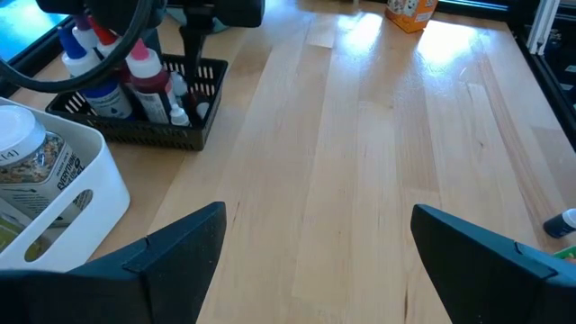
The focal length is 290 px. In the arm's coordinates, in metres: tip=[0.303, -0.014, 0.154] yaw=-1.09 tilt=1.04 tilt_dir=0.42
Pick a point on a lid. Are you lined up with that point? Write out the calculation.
Lid: at (22, 136)
Going straight down, the gripper lands at: (284, 314)
Error right in the image ≈ -0.180 m
Error up in the image ≈ 0.078 m
Image right, in the arm's axes = (cos(yaw), sin(yaw)) = (cos(-1.09), sin(-1.09)) = (0.462, -0.887)
Image up, in the arm's axes = (-sin(yaw), cos(yaw)) = (0.887, 0.462)
Move = error right × image right + error up × image up = -0.180 × (0.462, -0.887) + 0.078 × (0.887, 0.462) = (-0.014, 0.196) m
Goal = tip + move = (0.303, -0.014) + (-0.014, 0.196) = (0.289, 0.182) m
Length of the move = √((-0.014)² + 0.196²) = 0.196 m
Lined up (within 0.02 m)? 0.196 ≥ 0.02, so no
